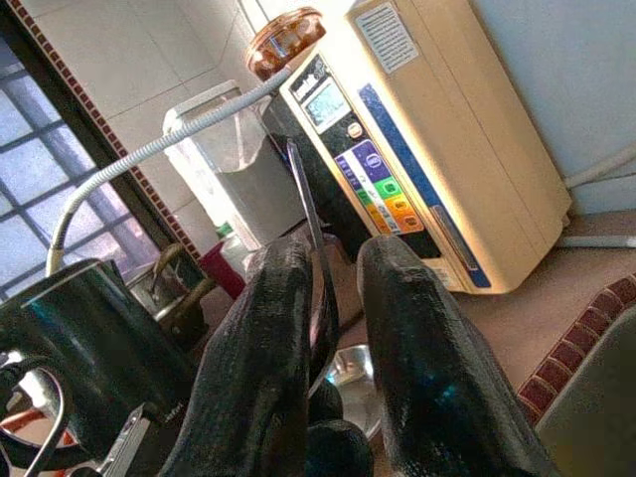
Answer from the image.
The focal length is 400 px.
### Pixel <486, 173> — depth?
approximately 340 millimetres

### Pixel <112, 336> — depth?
approximately 468 millimetres

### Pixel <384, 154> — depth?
approximately 355 millimetres

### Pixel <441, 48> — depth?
approximately 336 millimetres

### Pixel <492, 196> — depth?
approximately 340 millimetres

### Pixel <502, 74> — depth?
approximately 380 millimetres

